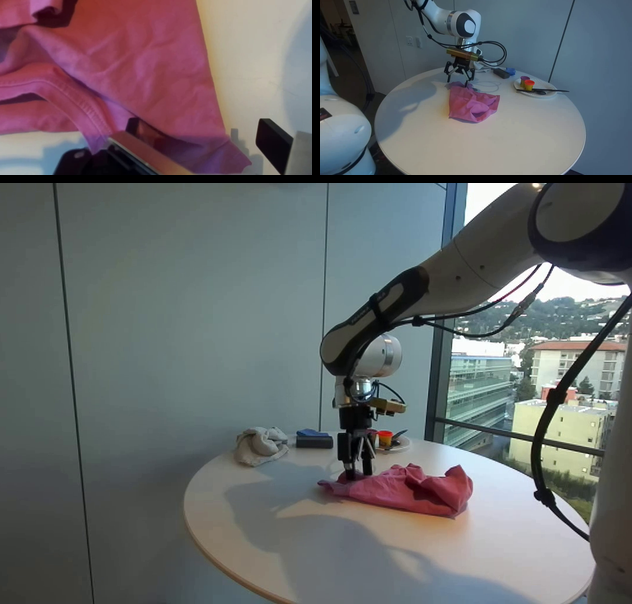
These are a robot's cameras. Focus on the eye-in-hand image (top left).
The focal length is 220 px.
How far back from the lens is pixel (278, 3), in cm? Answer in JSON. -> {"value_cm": 20.7}
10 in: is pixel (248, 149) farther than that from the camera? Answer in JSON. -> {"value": false}
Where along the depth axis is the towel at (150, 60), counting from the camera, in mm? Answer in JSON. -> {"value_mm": 172}
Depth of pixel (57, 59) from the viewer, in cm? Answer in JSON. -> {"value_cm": 16.1}
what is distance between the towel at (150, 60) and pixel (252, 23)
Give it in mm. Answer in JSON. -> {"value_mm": 105}
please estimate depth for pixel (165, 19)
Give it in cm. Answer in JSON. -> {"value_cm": 17.9}
